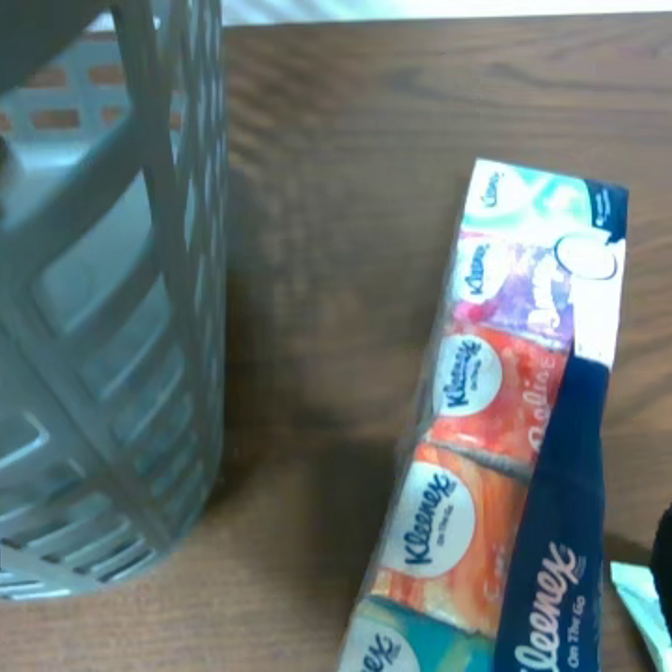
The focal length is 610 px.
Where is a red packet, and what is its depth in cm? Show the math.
Location: (497, 376)
Edges: (434, 378), (552, 407)
Size in the image = sqrt((552 - 434)**2 + (407 - 378)**2) = 122 px
Physical size ~ 4.2 cm
Distance from the camera = focal length * physical size / size in the image = 610 * 4.2 / 122 = 21.0 cm
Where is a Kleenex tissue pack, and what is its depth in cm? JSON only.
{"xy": [480, 587], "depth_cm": 18.2}
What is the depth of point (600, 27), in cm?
46.2
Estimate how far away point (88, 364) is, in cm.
9.5
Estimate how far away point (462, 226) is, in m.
0.271
